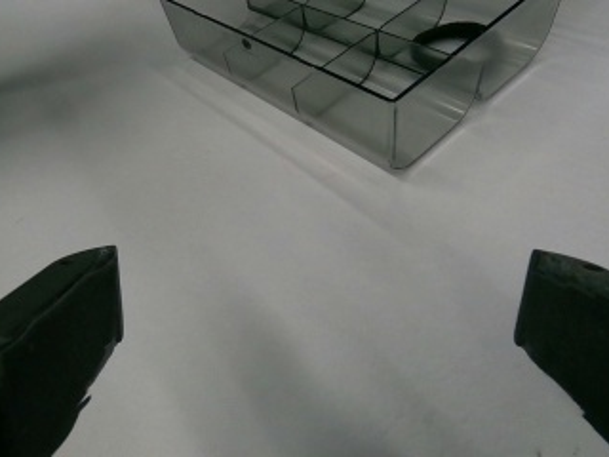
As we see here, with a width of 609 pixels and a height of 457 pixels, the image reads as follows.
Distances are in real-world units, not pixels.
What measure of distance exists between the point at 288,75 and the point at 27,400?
0.171m

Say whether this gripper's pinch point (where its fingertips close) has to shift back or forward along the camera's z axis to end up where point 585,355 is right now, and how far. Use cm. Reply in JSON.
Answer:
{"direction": "back", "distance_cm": 4.3}

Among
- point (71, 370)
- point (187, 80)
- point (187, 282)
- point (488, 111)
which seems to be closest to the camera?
point (71, 370)

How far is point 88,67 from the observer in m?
0.299

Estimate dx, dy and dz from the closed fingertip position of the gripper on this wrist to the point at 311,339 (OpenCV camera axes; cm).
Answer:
(0.1, 3.4, 3.9)

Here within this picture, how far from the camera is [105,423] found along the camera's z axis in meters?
0.144

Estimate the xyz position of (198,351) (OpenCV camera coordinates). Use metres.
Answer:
(-0.040, 0.047, 0.155)

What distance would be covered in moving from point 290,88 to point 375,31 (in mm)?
62

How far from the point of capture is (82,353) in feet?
0.237

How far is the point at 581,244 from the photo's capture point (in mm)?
159

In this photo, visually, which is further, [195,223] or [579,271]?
[195,223]

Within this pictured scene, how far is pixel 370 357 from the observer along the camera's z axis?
0.145 metres

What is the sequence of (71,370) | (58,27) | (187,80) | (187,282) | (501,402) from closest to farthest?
(71,370) → (501,402) → (187,282) → (187,80) → (58,27)

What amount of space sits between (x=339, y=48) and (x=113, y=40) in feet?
0.621

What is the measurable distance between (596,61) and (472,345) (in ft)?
0.547

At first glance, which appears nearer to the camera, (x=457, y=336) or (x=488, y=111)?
(x=457, y=336)

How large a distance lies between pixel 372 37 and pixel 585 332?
0.200 meters

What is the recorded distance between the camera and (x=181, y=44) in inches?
10.60

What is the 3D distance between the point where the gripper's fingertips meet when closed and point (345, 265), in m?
0.058

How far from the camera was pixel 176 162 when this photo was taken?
0.220 meters

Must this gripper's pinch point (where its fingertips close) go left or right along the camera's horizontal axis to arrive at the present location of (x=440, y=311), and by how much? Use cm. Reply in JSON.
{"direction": "right", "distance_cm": 4.8}

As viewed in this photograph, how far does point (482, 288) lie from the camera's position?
15.4 centimetres

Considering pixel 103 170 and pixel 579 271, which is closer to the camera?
pixel 579 271

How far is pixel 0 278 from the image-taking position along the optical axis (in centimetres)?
19.0

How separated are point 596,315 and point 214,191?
0.548 feet

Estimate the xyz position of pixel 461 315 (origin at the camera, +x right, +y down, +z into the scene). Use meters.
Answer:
(0.055, 0.030, 0.149)

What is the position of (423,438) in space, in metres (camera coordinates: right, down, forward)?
(0.036, 0.064, 0.128)
